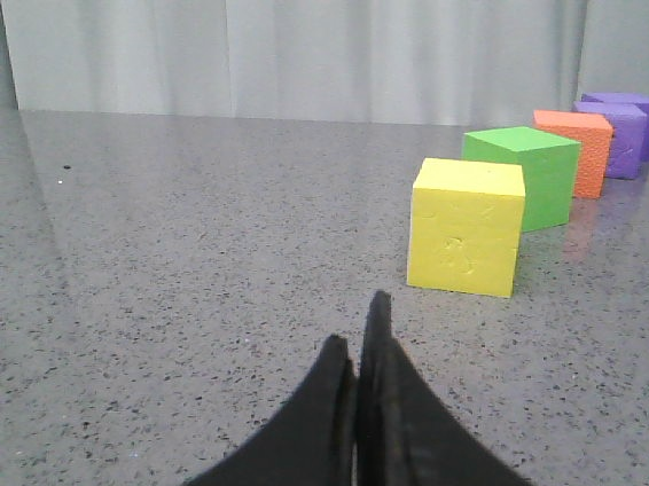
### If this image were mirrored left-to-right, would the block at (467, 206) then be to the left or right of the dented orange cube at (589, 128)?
Right.

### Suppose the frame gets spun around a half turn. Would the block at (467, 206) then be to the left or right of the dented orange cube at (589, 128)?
Right.

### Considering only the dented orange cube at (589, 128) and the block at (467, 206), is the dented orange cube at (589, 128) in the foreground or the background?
The background.

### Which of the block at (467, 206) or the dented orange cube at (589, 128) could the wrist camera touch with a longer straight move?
The dented orange cube.

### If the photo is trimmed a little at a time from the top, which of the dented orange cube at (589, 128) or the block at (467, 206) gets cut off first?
The dented orange cube.

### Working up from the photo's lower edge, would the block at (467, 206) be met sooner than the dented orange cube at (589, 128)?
Yes.

